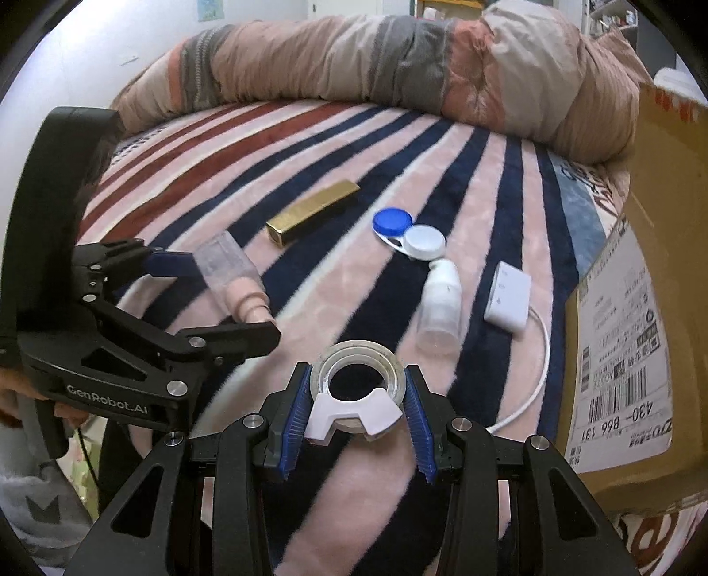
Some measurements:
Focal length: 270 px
From where the picture was taken, the spot at pixel 384,177 is about 10.3 inches away.
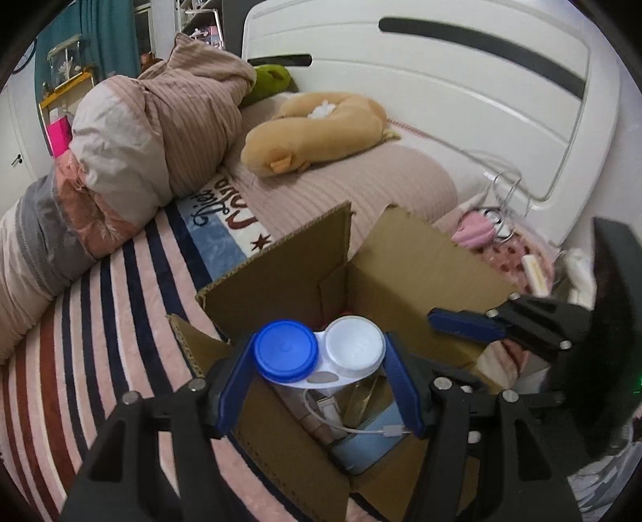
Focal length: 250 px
From where the picture was taken, the spot at pixel 492,213 is about 15.8 inches away.
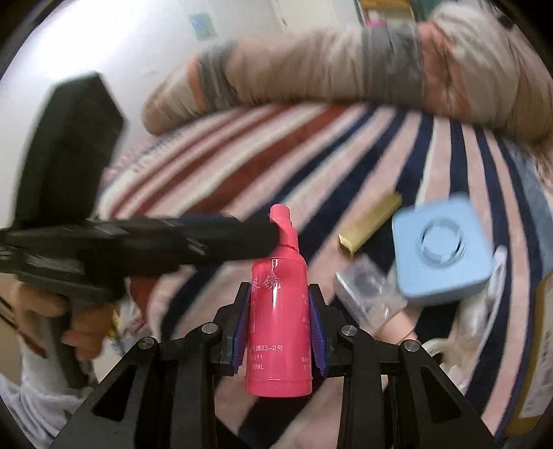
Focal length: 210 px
From where the picture was taken, the spot at pixel 126,181 is about 19.8 inches away.
